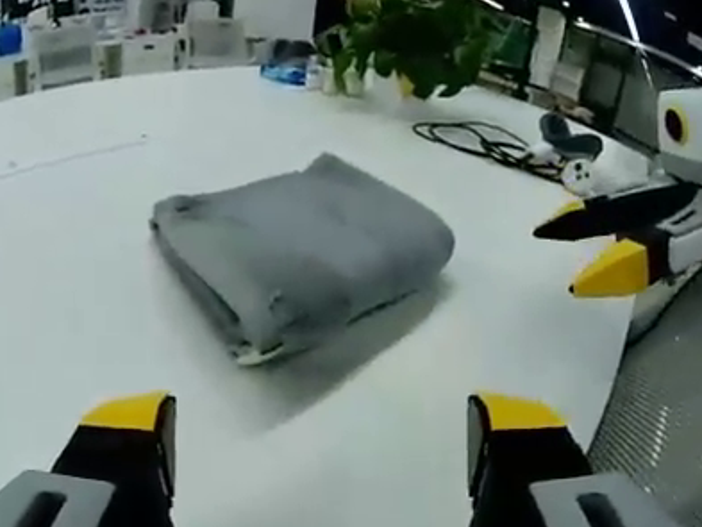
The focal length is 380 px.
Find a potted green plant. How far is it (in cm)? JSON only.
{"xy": [424, 41], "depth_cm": 65.7}
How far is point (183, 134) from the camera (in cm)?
50.9
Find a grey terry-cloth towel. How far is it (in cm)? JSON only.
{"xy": [288, 256], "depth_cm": 21.1}
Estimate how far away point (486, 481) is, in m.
0.071
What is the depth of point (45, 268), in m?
0.228
